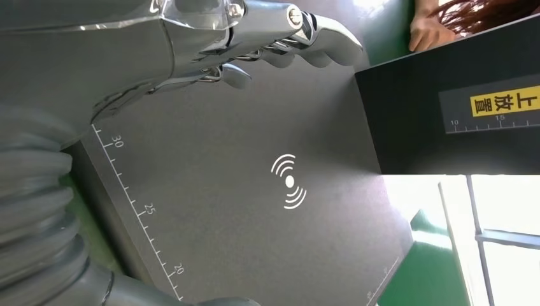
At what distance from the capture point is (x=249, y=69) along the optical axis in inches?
8.60
